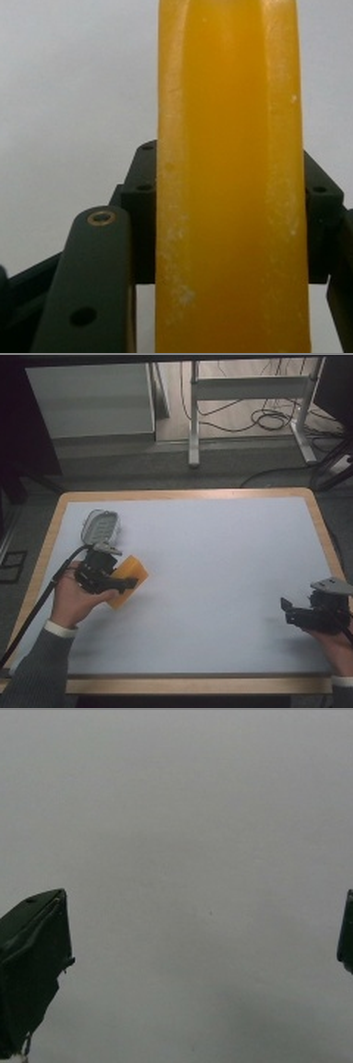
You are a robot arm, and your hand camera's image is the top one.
How far from the camera would you say the point at (122, 95) is?
A: 6.1 centimeters
B: 3.3 centimeters
C: 21.0 centimeters
D: 11.3 centimeters
C
The point at (24, 120) is how far from the camera?
A: 20.3 centimeters
B: 42.3 centimeters
A
Using depth, how far is the point at (43, 129) from the point at (83, 309)?
A: 27.0 centimeters
B: 16.7 centimeters
B
what is distance of the point at (48, 211) to the camera
A: 7.2 centimeters
B: 18.7 centimeters
C: 11.6 centimeters
B
Report the depth value at the point at (56, 148).
A: 9.6 centimeters
B: 4.6 centimeters
C: 19.8 centimeters
C
Looking at this photo, what's the depth of the point at (43, 129)?
A: 9.2 centimeters
B: 20.1 centimeters
B
Can you tell if the point at (83, 309) is more than 3 centimeters away from the camera?
A: No
B: Yes
B
depth from camera for the point at (108, 143)
A: 40.7 centimeters
B: 20.0 centimeters
C: 167.9 centimeters
D: 82.6 centimeters
B
